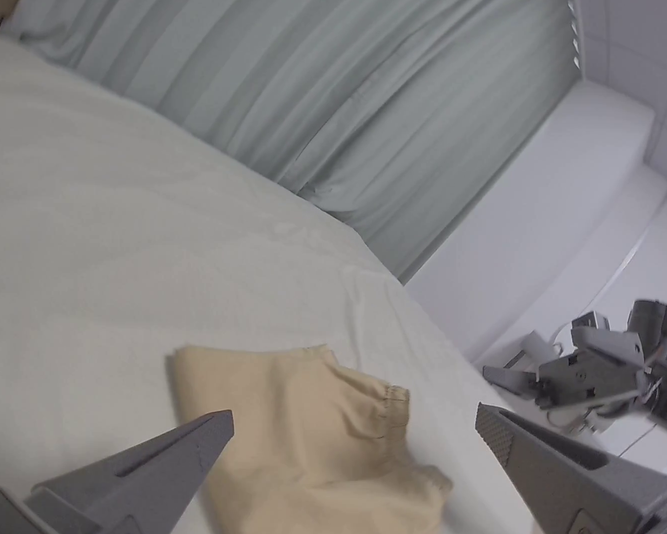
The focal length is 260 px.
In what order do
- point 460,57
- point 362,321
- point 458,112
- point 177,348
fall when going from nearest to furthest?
point 177,348
point 362,321
point 460,57
point 458,112

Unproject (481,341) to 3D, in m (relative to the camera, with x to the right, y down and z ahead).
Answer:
(1.234, 0.614, 1.908)

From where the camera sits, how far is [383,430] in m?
0.253

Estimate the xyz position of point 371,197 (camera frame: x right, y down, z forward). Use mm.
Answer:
(219, -407, 1479)

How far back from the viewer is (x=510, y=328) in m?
1.875

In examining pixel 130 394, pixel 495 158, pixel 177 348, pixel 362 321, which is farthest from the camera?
pixel 495 158

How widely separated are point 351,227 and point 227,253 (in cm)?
122.0

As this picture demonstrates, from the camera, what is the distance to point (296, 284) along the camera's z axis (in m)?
0.496

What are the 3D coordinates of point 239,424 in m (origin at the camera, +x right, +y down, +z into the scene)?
(-0.074, 0.119, 0.174)

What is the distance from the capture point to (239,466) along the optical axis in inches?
5.76

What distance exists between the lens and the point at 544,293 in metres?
1.763

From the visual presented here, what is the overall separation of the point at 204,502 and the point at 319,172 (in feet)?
4.504

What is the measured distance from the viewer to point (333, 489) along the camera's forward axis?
0.157 m

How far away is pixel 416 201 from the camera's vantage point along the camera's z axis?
1643 mm

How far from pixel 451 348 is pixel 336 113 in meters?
1.118

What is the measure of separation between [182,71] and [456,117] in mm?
1413

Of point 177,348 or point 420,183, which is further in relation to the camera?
point 420,183

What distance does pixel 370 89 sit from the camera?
1055mm

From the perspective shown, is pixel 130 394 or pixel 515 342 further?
pixel 515 342

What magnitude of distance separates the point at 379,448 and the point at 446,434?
9.09 inches

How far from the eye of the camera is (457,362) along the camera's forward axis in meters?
0.794

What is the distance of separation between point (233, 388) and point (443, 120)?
1.629 meters

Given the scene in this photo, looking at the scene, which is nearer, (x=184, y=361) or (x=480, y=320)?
(x=184, y=361)
